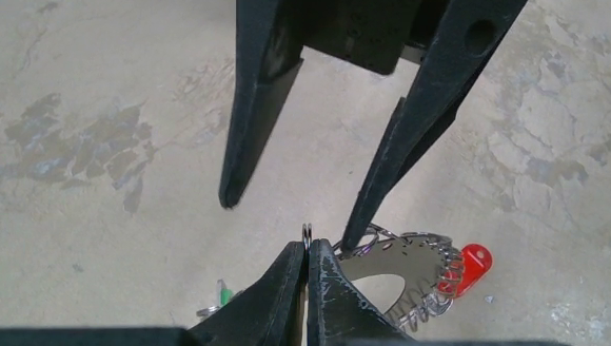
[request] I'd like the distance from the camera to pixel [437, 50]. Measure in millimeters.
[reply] 126mm.
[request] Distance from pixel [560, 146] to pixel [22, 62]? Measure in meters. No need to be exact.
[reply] 0.52m.
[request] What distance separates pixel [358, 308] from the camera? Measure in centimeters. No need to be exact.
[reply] 9cm.
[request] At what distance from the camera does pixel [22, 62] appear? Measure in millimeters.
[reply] 472mm.
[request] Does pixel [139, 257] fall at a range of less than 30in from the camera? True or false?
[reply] True.
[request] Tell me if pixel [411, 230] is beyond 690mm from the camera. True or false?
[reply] False.
